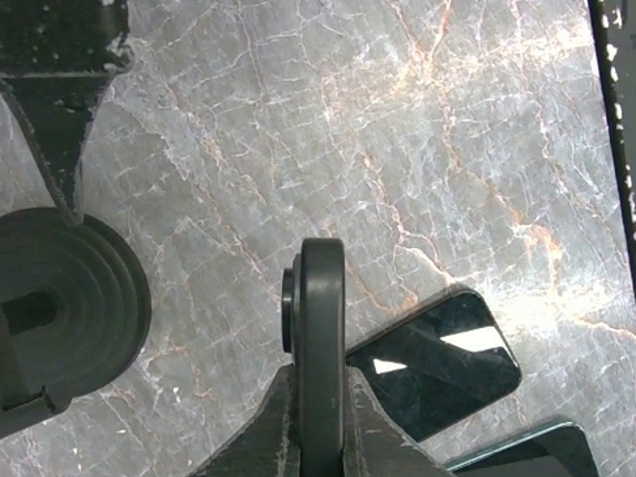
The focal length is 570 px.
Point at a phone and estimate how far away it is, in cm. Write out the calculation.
Position in the image: (436, 365)
Endpoints: (407, 317), (461, 417)
Apparent span = √((461 − 407)² + (417 − 317)²) = 114 px
Real span ≈ 7.0 cm
Depth = focal length × real span / apparent span = 570 × 7.0 / 114 = 35.0 cm
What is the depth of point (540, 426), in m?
0.354
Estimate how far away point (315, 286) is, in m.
0.095
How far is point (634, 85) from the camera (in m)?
0.325
